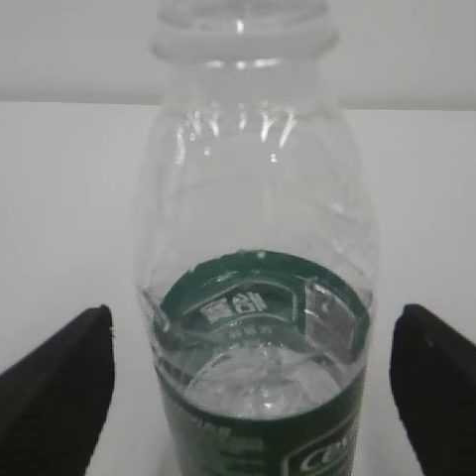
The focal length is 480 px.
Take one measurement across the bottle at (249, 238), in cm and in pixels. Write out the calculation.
Real size ≈ 13.9 cm
Edge pixels: (139, 238), (376, 238)
Apparent size = 376 - 139 = 237 px
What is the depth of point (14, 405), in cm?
7.6
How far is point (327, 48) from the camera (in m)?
0.418
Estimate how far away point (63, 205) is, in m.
0.323
